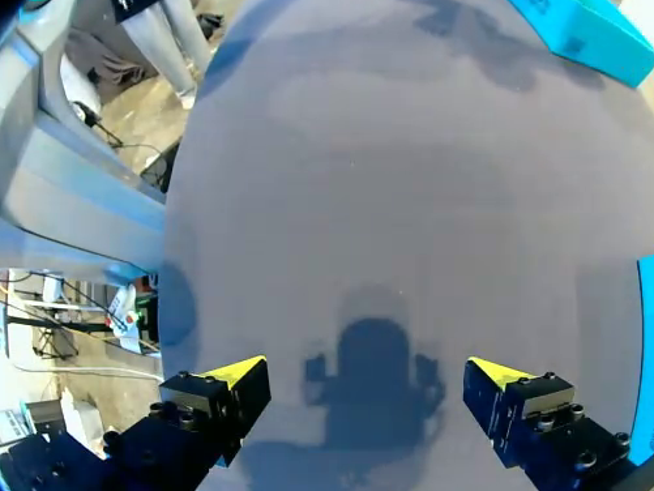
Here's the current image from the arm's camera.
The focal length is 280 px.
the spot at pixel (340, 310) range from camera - 26 centimeters
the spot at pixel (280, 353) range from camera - 26 centimeters
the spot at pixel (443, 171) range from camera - 27 centimeters
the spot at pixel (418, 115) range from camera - 29 centimeters
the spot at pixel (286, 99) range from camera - 33 centimeters
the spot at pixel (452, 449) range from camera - 20 centimeters
